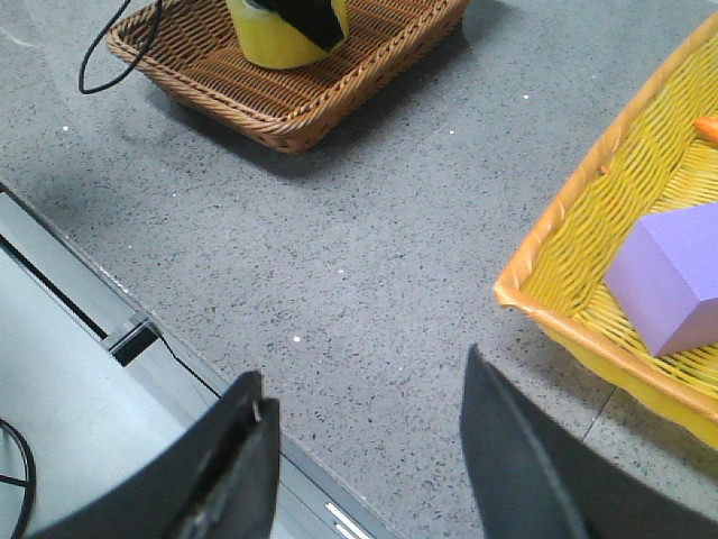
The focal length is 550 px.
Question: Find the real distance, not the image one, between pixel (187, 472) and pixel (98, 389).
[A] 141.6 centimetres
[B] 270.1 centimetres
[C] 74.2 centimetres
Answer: A

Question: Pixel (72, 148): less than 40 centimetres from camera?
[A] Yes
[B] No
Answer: B

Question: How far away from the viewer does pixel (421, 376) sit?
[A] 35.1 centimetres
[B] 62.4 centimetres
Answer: A

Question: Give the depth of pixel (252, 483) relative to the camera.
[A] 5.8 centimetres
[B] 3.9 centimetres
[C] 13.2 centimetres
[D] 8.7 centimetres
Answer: D

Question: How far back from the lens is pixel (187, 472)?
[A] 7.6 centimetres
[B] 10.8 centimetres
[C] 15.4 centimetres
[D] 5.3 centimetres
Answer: A

